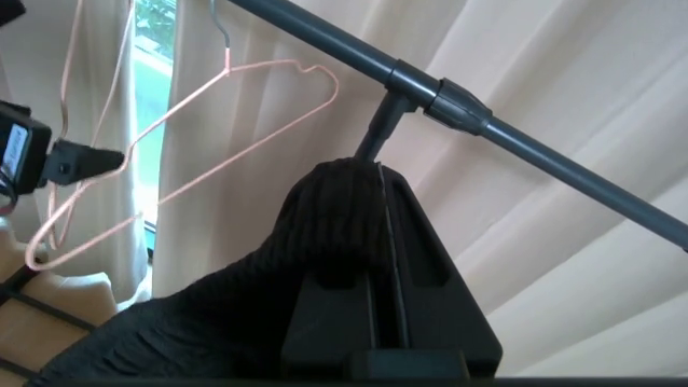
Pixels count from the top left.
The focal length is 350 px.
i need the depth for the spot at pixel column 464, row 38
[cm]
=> Approx. 39.6 cm
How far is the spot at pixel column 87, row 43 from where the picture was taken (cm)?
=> Approx. 51.7 cm
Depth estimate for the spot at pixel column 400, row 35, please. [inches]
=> Approx. 16.2 in
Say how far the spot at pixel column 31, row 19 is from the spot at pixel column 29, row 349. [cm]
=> Approx. 89.4 cm
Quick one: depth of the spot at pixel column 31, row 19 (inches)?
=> Approx. 20.2 in
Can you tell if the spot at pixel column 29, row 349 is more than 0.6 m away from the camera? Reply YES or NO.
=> YES
